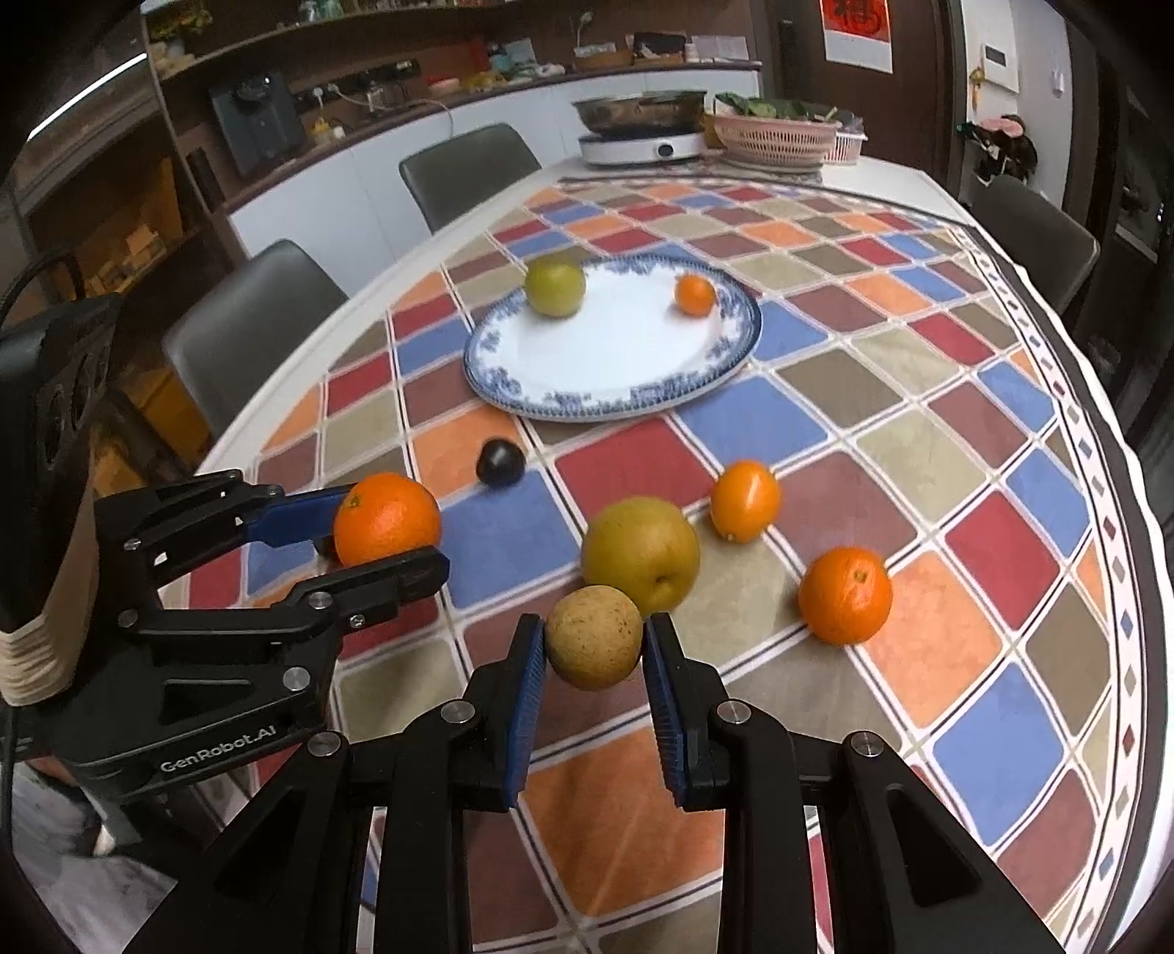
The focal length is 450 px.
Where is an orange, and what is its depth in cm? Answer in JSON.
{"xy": [389, 514], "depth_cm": 13.1}
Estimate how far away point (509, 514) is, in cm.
23.6
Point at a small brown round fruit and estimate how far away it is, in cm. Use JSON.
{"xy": [593, 627], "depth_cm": 10.8}
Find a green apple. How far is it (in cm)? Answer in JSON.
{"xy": [642, 548], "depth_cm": 16.0}
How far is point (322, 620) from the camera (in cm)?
9.5
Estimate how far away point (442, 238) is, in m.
0.561
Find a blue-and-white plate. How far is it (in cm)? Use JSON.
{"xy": [629, 356], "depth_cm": 29.3}
